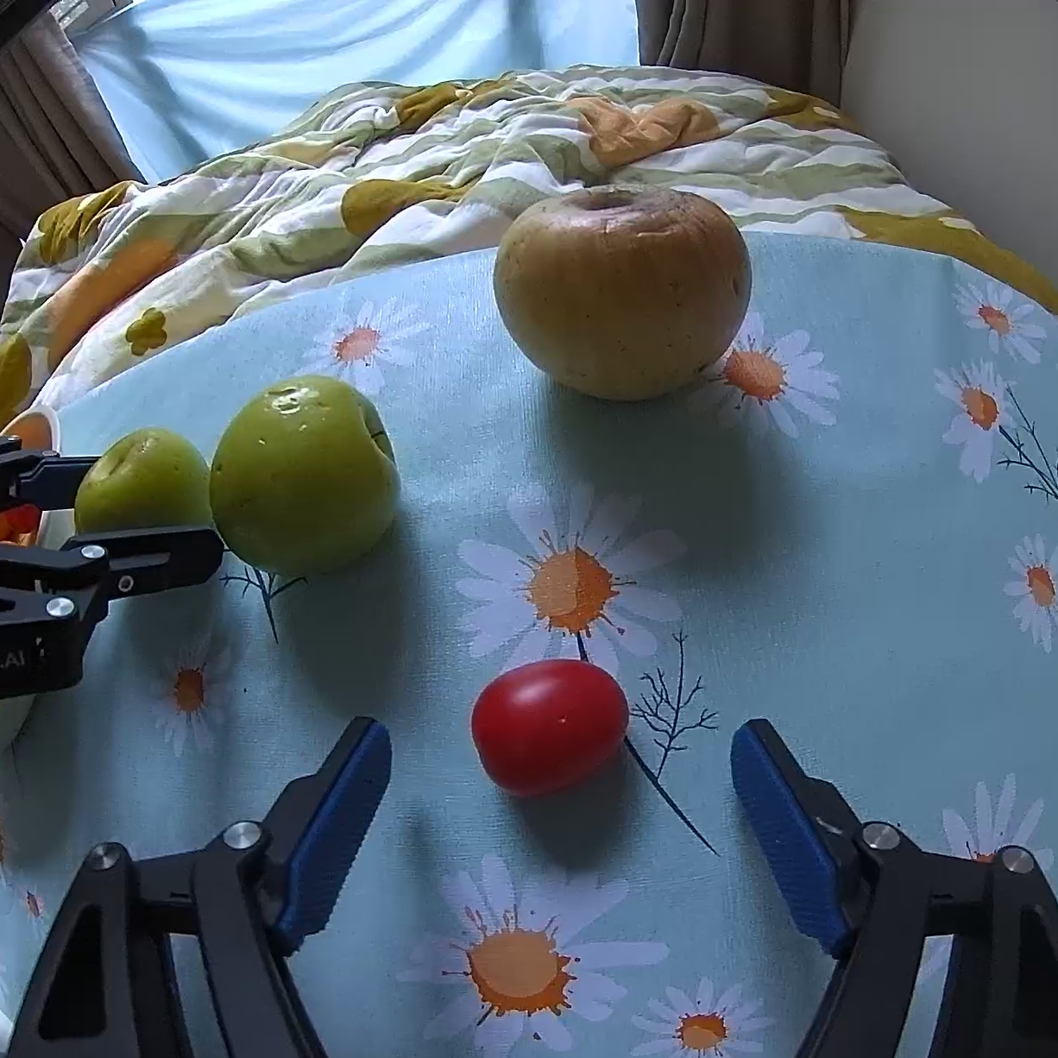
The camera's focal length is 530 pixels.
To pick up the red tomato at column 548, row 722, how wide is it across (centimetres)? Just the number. 3.4
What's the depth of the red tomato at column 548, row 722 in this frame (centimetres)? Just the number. 10.7
